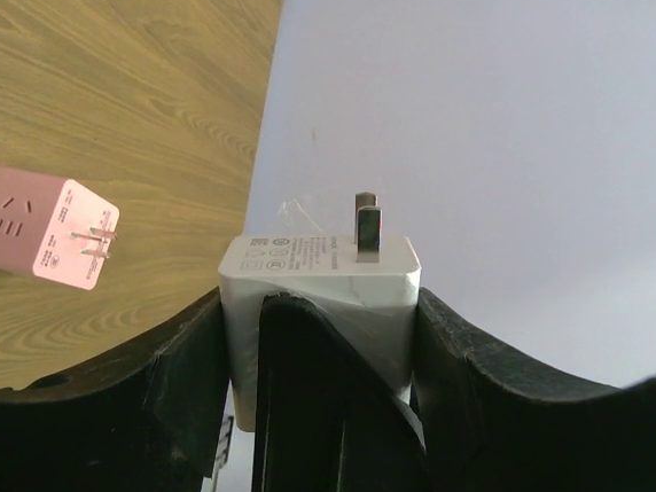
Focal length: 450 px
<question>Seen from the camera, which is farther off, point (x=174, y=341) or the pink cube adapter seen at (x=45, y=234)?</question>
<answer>the pink cube adapter seen at (x=45, y=234)</answer>
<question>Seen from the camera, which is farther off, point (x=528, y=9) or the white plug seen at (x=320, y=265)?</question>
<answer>point (x=528, y=9)</answer>
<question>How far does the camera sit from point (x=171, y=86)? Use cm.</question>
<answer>45.1 cm</answer>
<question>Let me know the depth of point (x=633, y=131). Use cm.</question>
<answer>64.0 cm</answer>
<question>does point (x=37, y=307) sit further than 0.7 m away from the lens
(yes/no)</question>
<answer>no</answer>
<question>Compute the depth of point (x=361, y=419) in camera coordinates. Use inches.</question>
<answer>4.7 in</answer>
